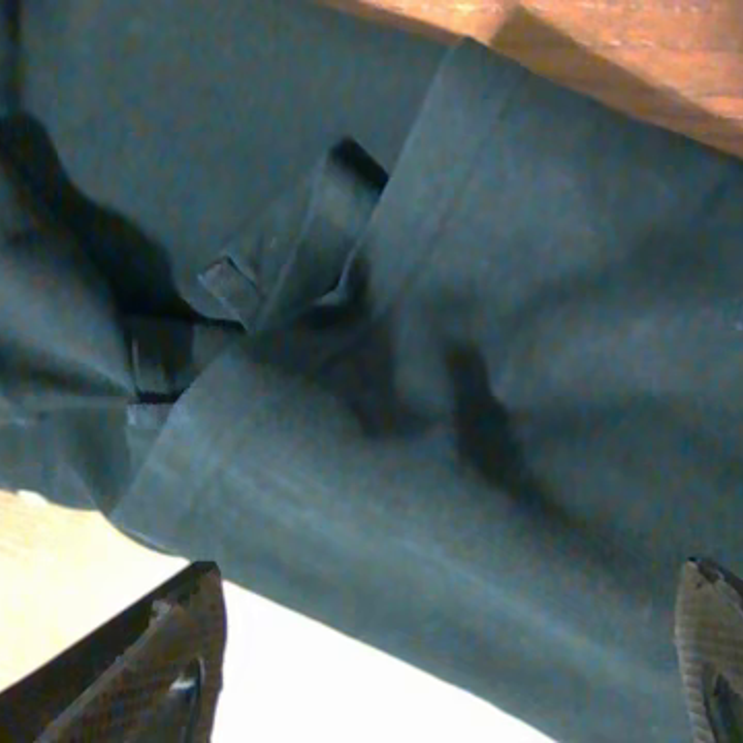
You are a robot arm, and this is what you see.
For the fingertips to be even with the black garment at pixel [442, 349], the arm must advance one hundred seven millimetres.
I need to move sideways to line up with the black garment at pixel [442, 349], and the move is two millimetres to the left.
